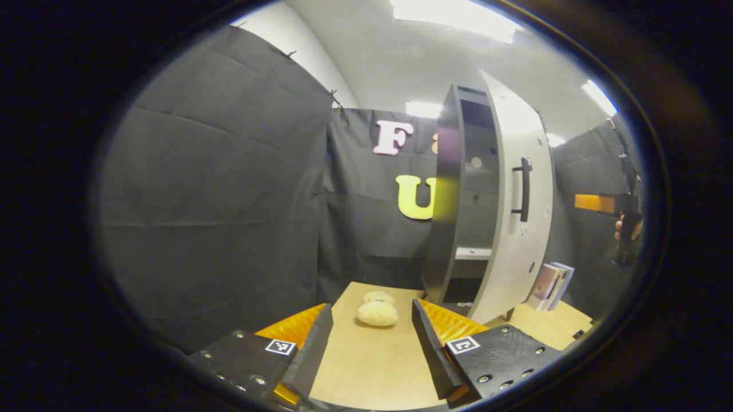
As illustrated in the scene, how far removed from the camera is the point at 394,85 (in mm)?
2590

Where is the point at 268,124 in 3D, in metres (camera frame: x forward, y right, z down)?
(0.782, -0.519, -0.507)

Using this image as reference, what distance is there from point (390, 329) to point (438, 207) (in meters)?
0.613

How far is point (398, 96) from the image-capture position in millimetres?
2913

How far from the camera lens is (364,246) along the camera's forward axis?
4.031 feet

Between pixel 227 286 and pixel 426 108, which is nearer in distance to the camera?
pixel 227 286

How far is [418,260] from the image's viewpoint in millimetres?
1202

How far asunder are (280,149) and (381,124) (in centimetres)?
94.6

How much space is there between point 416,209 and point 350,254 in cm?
59.4

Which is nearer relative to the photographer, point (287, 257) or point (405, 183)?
point (287, 257)

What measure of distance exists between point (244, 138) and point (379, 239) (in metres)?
1.063

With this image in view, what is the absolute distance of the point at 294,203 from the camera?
1022mm

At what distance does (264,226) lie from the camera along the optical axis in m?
0.809

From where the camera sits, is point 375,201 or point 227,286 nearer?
point 227,286

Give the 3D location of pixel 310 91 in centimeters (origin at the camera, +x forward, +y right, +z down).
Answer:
(108.4, -42.4, -100.8)

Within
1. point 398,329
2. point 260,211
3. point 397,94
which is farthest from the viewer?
point 397,94

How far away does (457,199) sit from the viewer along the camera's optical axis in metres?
0.523

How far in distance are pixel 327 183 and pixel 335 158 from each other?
0.745ft

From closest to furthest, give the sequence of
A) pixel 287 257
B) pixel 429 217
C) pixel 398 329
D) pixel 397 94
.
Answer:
1. pixel 398 329
2. pixel 287 257
3. pixel 429 217
4. pixel 397 94

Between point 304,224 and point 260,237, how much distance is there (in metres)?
0.348

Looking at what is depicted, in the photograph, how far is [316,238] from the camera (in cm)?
119.1

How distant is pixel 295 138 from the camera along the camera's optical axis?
101.1 centimetres

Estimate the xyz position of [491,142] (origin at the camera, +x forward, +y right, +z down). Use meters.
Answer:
(0.779, 0.689, -0.410)
